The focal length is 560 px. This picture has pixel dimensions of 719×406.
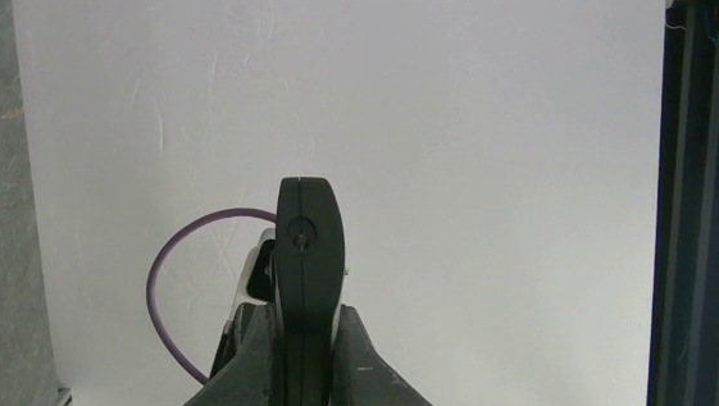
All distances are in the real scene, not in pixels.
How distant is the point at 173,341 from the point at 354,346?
2.445 feet

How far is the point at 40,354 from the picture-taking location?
0.67m

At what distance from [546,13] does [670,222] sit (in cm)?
189.3

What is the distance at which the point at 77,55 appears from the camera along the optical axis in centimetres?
72.1

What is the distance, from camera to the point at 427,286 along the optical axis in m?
0.86

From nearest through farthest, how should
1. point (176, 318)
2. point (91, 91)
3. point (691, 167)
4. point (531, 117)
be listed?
1. point (91, 91)
2. point (176, 318)
3. point (531, 117)
4. point (691, 167)

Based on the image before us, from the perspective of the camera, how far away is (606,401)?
3.081 feet

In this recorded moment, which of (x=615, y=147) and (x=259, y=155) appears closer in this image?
(x=259, y=155)

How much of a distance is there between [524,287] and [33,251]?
0.71 m

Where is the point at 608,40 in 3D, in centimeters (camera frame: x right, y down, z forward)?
(36.9, -24.1, 87.5)

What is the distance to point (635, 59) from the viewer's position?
88.8 cm

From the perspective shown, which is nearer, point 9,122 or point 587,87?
point 9,122

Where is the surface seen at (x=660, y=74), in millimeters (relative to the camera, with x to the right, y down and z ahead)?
(459, -194, 899)

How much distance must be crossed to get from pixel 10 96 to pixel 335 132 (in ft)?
1.37

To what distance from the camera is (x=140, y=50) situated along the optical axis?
2.430 ft

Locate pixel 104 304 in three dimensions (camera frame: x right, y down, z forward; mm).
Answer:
(-363, 143, 752)

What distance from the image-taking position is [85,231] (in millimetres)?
737

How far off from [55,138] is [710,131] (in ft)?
8.11

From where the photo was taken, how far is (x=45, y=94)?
0.71 metres

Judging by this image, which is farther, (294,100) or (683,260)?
(683,260)

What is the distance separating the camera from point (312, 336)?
0.11 meters

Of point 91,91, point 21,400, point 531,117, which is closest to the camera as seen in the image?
point 21,400

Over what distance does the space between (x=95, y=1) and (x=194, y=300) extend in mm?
424
